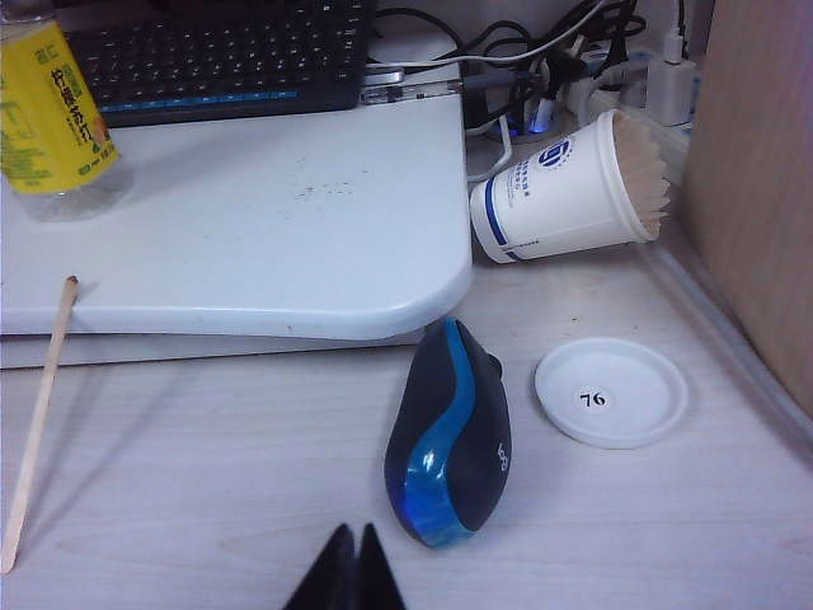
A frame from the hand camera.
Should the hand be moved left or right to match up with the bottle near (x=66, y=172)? Left.
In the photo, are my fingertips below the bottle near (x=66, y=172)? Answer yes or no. Yes.
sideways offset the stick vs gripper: 17.2 centimeters to the left.
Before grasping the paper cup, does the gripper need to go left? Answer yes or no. No.
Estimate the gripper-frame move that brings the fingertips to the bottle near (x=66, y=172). 20.4 centimeters to the left / 3.3 centimeters down / 27.0 centimeters forward.
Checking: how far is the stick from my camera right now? 30.0 centimeters.
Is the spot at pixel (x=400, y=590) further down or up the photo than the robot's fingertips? Down.
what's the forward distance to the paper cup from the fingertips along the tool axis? 23.2 centimeters.
